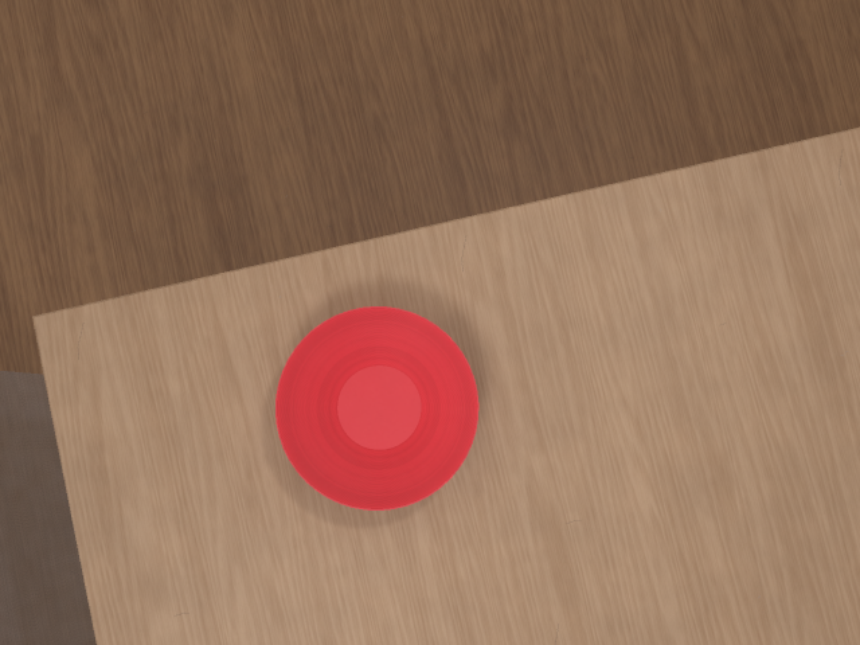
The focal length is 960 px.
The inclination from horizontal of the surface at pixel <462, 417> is 39 deg.
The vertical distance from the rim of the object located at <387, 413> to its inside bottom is 1.6 inches.
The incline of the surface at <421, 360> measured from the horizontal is 38 deg.
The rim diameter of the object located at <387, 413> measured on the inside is 7.1 inches.
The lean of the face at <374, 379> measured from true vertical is 90 deg.
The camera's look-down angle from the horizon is 85 deg.
